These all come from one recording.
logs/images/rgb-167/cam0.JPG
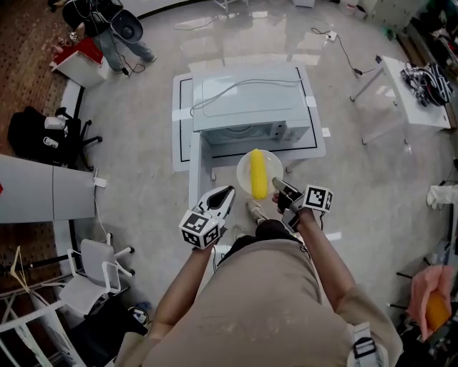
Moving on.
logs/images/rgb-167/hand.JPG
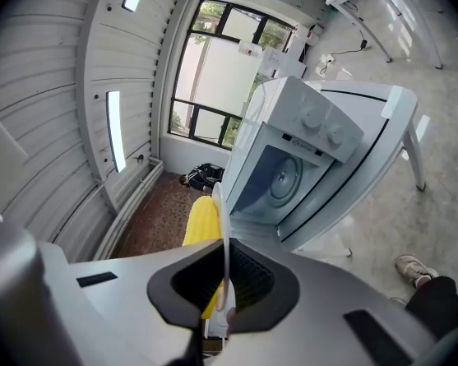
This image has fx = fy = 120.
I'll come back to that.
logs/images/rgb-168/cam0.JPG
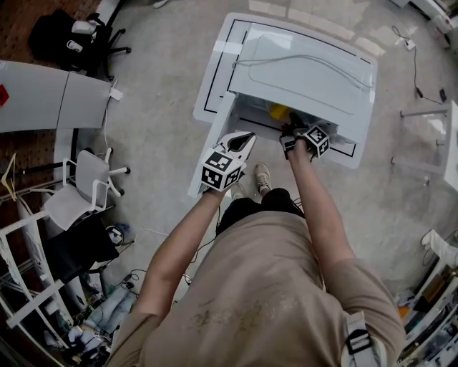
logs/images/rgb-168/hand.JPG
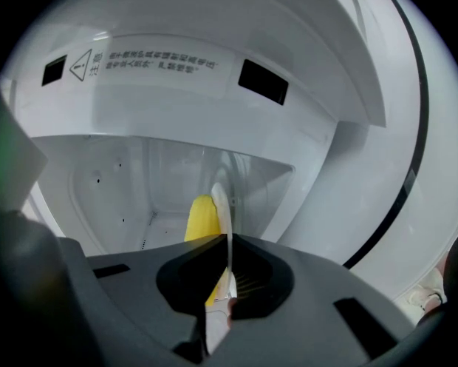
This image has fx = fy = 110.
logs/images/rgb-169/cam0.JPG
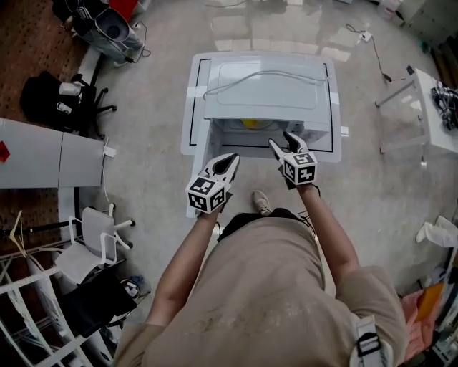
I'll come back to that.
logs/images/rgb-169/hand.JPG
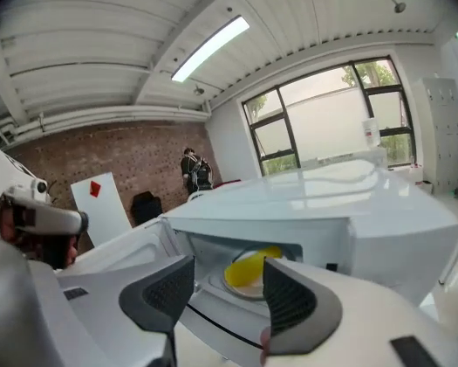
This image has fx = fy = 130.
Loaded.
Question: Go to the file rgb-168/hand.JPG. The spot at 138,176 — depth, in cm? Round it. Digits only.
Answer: 25

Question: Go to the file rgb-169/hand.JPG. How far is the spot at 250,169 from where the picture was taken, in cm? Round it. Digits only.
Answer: 322

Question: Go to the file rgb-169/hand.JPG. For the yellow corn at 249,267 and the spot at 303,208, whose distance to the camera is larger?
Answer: yellow corn at 249,267

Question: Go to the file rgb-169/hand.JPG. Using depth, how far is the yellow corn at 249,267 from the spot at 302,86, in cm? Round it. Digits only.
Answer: 335

